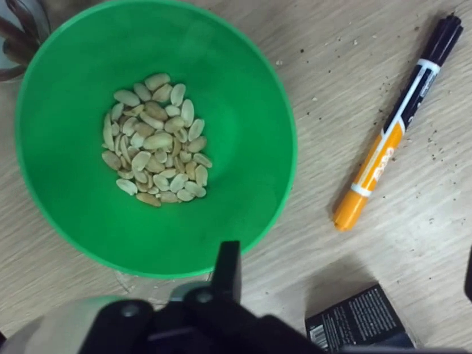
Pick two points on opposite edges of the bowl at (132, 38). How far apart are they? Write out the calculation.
Real size ≈ 15.4 cm
Edge pixels: (15, 139), (296, 139)
Apparent size = 296 - 15 = 281 px
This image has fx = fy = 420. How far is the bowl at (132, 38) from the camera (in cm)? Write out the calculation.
Distance from the camera = focal length * real size / apparent size = 420 * 15.4 / 281 = 23.0 cm
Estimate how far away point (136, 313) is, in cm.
10.6
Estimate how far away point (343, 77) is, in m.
0.291
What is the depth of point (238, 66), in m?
0.260
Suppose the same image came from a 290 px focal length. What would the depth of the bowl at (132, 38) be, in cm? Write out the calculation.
Distance from the camera = focal length * real size / apparent size = 290 * 15.4 / 281 = 15.9 cm
